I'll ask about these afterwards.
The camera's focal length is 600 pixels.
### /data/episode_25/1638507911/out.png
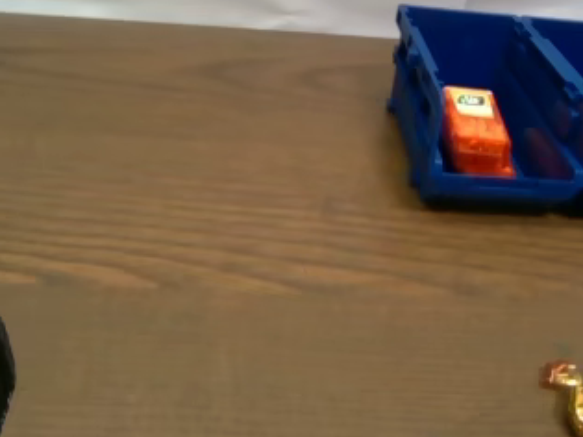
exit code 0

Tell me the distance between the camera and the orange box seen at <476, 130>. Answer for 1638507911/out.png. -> ~39.5 centimeters
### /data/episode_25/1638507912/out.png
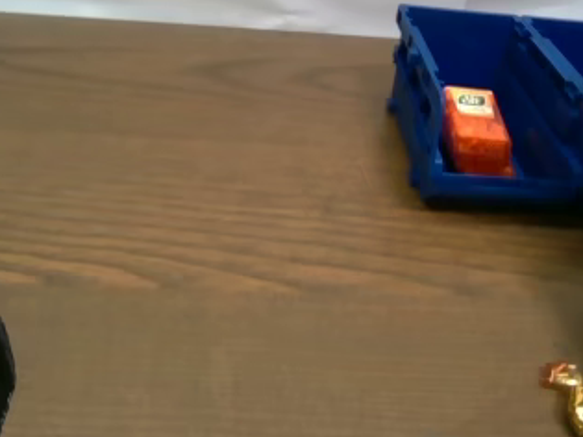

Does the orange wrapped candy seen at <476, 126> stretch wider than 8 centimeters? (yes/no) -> no
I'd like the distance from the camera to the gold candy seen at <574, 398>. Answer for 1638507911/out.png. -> ~27.6 centimeters
